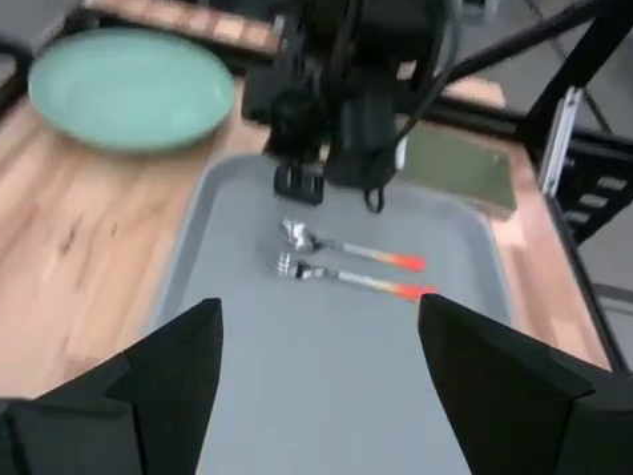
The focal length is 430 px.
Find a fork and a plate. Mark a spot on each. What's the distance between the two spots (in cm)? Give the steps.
Fork: at (293, 268), depth: about 45.6 cm
Plate: at (133, 89), depth: about 59.9 cm
Offset in the image plane: about 32.4 cm
Depth offset = 59.9 - 45.6 = 14.3 cm
Straight-line distance = sqrt(offset in the image plane^2 + depth offset^2) = sqrt(32.4^2 + 14.3^2) = 35.4 cm
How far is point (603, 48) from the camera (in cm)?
58.1
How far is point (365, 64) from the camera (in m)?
0.35
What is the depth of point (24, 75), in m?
0.56
